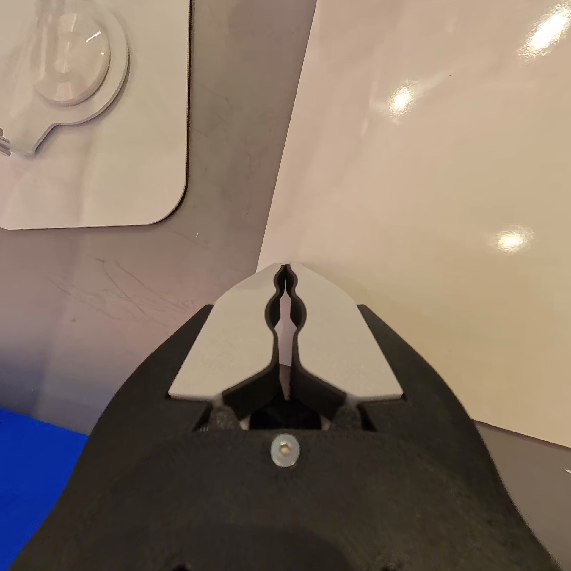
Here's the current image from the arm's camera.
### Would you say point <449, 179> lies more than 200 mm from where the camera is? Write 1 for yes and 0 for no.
0

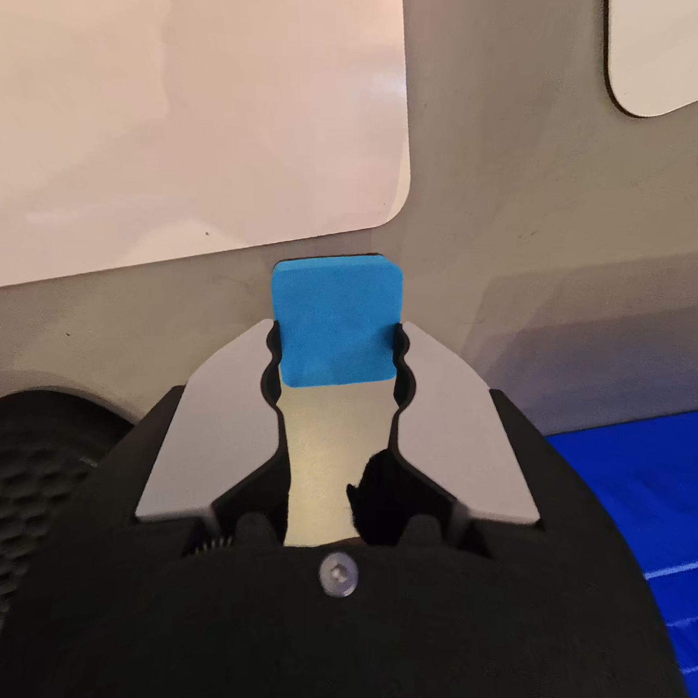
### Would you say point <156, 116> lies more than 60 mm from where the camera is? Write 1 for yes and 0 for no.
1

